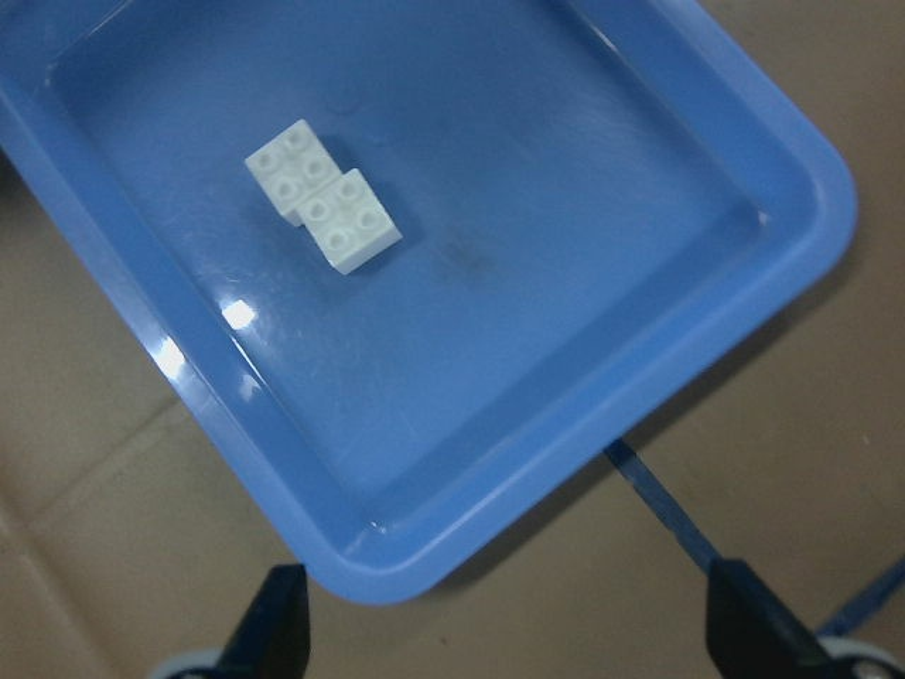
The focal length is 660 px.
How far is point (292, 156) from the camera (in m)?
0.288
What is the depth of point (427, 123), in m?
0.304
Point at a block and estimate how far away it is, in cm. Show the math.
Position in the image: (293, 166)
Opposite edges: (267, 195), (326, 153)
Apparent span = √((326 − 267)² + (195 − 153)²) = 72 px
Actual span ≈ 3.1 cm
Depth = focal length × actual span ÷ apparent span = 660 × 3.1 ÷ 72 = 28.4 cm
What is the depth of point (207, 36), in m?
0.320
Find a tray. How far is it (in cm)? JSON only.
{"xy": [608, 197], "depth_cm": 29.1}
